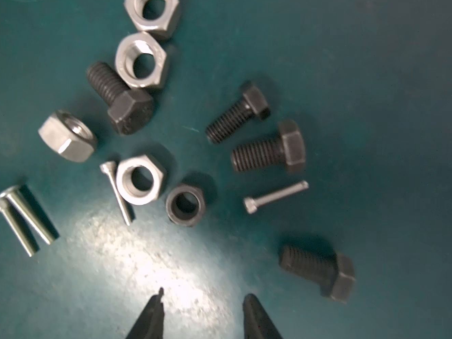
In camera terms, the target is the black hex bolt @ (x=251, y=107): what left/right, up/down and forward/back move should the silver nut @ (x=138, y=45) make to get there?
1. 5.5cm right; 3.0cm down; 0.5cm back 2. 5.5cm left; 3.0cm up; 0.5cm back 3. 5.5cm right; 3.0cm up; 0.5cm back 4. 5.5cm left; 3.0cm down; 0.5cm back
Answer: 1.
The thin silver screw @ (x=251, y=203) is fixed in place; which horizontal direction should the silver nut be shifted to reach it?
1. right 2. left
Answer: 1.
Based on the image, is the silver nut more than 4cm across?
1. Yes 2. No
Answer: 2.
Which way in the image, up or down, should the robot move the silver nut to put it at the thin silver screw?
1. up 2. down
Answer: 2.
